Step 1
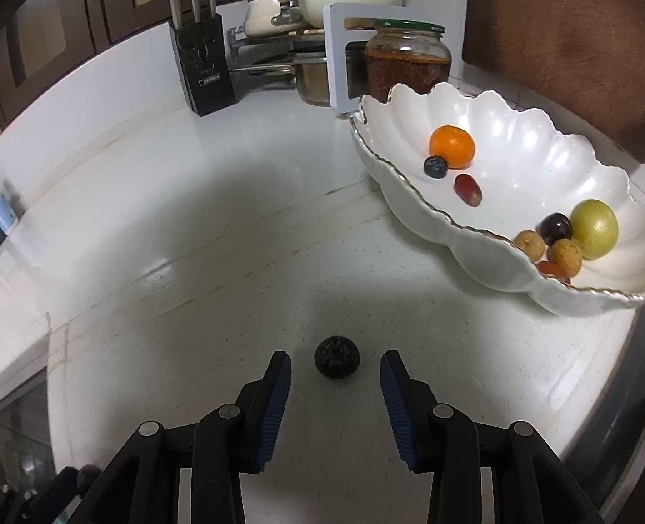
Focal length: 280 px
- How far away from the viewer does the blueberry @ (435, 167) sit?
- 21.9 centimeters
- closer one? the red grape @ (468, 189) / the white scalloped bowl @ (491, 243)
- the white scalloped bowl
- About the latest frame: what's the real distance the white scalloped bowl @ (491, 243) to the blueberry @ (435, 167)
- 14.9 centimeters
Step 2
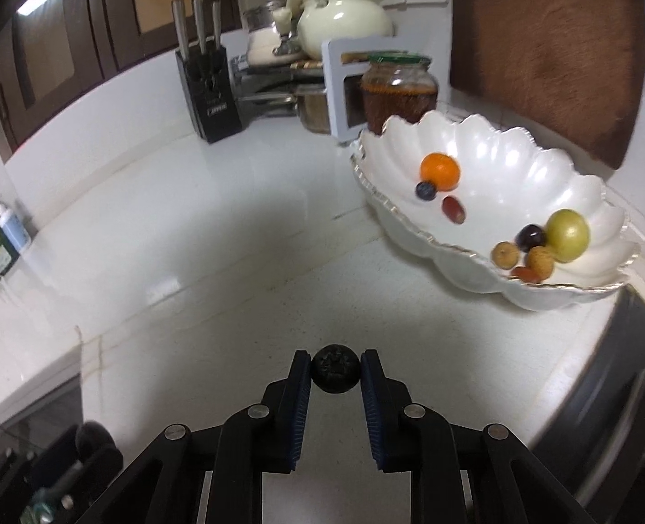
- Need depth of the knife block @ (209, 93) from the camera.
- 45.4 centimeters
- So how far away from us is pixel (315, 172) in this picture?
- 35.2 centimeters
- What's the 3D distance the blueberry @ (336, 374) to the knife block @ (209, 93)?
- 56.6 centimeters
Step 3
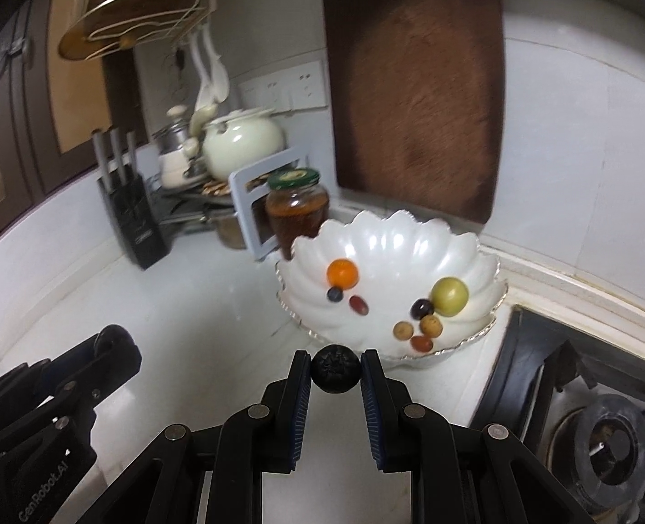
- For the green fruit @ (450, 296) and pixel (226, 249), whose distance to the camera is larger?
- pixel (226, 249)
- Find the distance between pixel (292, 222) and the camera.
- 41.8 centimeters
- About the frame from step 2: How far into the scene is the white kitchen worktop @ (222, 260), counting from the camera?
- 25.6 centimeters
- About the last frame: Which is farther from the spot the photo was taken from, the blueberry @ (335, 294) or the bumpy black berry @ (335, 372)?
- the blueberry
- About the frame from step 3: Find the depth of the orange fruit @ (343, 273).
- 37.7 centimeters
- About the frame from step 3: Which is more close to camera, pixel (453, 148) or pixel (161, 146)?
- pixel (453, 148)
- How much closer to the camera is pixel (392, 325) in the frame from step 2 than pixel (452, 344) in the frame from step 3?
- 7.9 centimeters
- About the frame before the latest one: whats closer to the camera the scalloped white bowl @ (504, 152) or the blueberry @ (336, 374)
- the blueberry
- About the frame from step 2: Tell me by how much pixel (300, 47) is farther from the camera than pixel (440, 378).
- 27.4 centimeters
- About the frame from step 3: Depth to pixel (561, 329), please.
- 26.7 centimeters
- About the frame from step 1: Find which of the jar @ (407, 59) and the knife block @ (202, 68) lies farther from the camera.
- the knife block
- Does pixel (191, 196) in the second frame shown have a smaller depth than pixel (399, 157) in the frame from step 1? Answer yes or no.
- no
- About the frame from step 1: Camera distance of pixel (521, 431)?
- 5.5 centimeters
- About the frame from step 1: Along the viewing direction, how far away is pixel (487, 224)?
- 18.7 centimeters
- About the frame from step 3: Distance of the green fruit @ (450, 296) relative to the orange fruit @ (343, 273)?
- 14.4 centimeters
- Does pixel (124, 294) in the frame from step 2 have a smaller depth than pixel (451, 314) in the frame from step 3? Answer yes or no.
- yes
